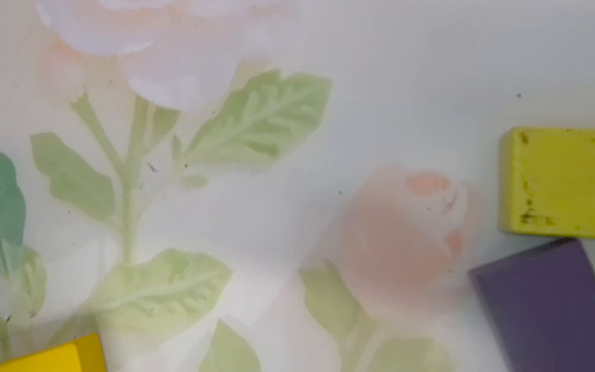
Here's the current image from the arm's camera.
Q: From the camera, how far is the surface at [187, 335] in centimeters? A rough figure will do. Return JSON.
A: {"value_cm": 18}
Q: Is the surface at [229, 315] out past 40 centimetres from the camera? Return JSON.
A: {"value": false}
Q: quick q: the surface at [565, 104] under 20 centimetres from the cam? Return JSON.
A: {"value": true}
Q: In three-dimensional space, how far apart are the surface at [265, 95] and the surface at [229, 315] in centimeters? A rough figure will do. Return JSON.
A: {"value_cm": 7}
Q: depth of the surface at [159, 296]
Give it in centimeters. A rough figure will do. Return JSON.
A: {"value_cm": 18}
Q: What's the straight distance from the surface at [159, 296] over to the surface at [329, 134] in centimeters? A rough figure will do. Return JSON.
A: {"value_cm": 8}
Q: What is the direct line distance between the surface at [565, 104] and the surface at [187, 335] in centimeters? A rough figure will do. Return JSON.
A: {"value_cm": 14}
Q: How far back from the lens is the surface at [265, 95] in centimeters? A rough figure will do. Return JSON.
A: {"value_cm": 18}
